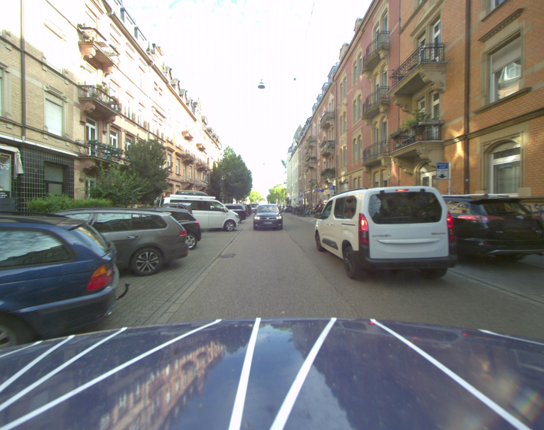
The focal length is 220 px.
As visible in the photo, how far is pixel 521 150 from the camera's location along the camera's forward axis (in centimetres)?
753

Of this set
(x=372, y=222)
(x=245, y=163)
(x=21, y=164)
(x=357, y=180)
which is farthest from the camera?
(x=245, y=163)

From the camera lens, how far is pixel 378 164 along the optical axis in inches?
633

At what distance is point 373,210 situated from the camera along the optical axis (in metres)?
4.11

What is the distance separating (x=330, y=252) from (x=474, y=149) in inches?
318

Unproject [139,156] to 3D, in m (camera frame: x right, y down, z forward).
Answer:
(-8.95, -3.91, 14.28)

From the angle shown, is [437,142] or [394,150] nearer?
[437,142]

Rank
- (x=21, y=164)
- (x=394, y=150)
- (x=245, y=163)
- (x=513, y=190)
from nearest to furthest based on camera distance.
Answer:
1. (x=513, y=190)
2. (x=21, y=164)
3. (x=394, y=150)
4. (x=245, y=163)

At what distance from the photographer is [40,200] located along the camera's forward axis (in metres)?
9.53

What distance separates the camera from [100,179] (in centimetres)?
1300

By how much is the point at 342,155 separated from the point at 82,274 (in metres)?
25.2

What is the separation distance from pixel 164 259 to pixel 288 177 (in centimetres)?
7053

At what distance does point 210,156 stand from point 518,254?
155 ft

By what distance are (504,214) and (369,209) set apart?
343 cm

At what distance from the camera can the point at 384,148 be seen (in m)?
15.3

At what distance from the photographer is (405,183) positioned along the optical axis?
13212mm

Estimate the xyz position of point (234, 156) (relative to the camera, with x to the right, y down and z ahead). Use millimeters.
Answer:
(-7535, -11613, 43529)

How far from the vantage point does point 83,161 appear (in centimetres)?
1319

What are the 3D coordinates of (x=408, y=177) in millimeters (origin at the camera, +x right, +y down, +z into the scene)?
(7613, -2123, 13008)

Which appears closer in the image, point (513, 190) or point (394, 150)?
point (513, 190)

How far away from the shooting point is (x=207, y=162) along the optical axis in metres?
44.1

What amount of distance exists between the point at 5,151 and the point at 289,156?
2694 inches

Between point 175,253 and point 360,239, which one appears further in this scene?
point 175,253
